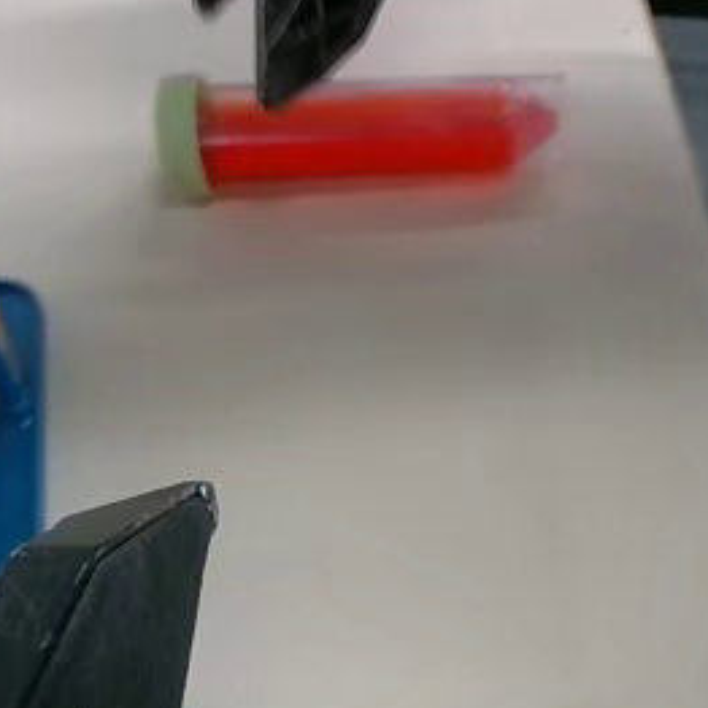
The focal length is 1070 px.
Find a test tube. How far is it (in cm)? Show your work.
Pixel: (360, 131)
Endpoints: (158, 137), (547, 137)
Apparent size = 547 - 158 = 389 px
Actual size ≈ 11.1 cm
Distance = focal length · actual size / apparent size = 1070 · 11.1 / 389 = 30.5 cm
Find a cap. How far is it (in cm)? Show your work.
Pixel: (179, 90)
Endpoints: (176, 76), (184, 189)
Apparent size = √((184 - 176)² + (189 - 76)²) = 113 px
Actual size ≈ 3.2 cm
Distance = focal length · actual size / apparent size = 1070 · 3.2 / 113 = 30.3 cm
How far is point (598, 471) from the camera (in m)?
0.24
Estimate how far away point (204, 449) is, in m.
0.25
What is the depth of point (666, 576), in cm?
22.3
